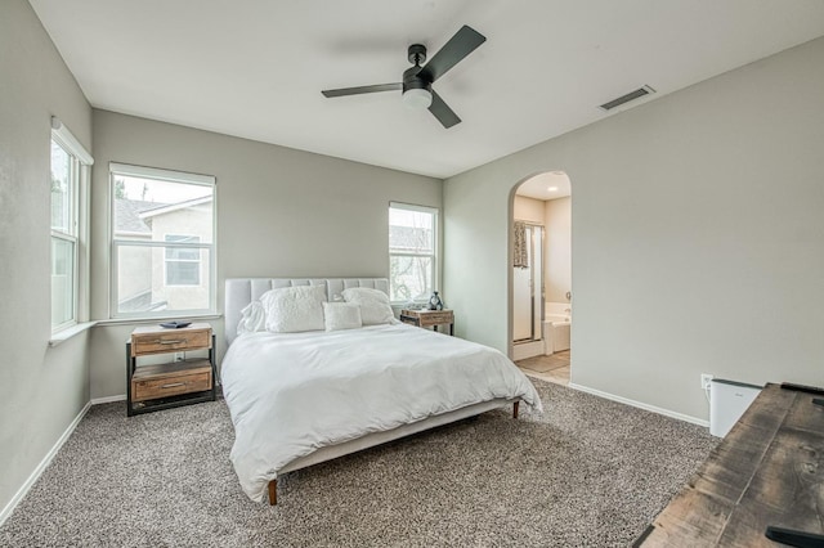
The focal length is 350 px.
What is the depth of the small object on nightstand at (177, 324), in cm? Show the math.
Endpoints: (159, 324), (191, 324)
Actual span ~ 29.9 cm
Apparent span = 191 - 159 = 32 px
Depth = focal length * actual span / apparent span = 350 * 29.9 / 32 = 327.0 cm
